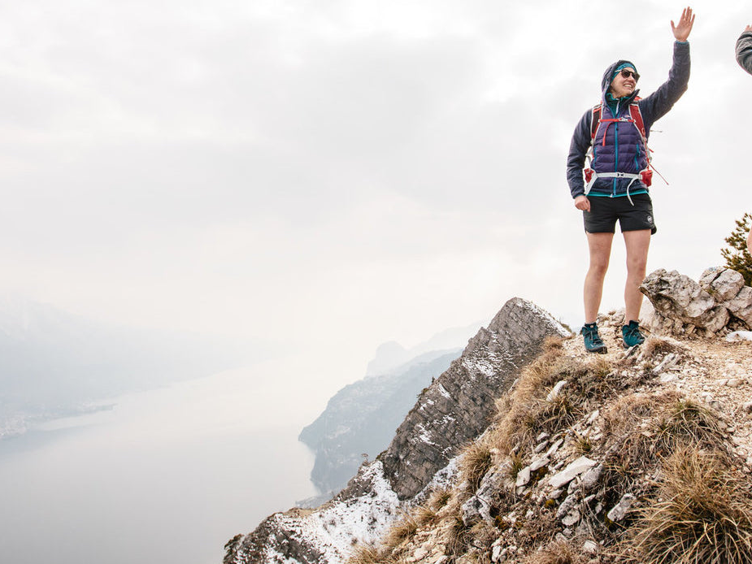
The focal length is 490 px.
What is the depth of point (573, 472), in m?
3.912
